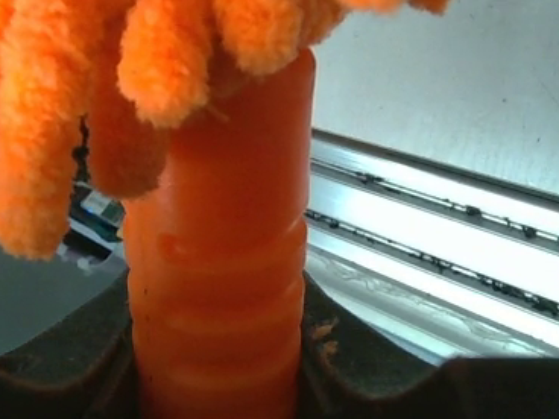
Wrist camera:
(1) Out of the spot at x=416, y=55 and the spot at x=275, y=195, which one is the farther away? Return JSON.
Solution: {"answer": "spot at x=416, y=55"}
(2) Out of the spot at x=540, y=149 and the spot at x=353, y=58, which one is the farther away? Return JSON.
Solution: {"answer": "spot at x=353, y=58"}
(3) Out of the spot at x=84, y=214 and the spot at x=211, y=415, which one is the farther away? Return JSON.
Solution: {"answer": "spot at x=84, y=214"}
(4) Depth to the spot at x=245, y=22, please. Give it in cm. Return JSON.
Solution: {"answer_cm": 5.7}
